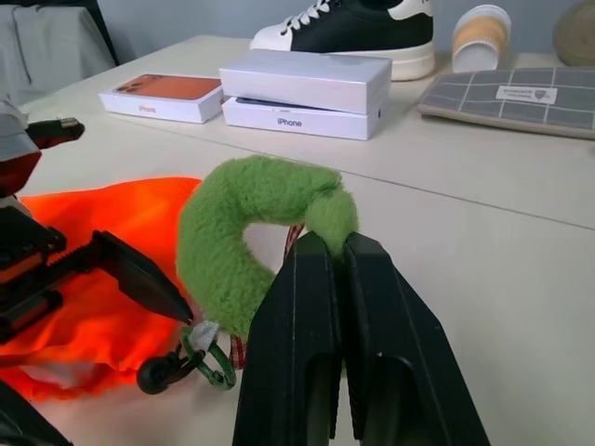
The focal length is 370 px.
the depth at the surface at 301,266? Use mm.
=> 79 millimetres
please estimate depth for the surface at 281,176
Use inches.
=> 4 inches
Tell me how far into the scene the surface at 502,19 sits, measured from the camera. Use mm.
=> 480 millimetres
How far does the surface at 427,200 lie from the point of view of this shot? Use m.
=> 0.29 metres
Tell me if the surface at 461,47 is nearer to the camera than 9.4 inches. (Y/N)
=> N
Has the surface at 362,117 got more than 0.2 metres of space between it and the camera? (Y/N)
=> Y
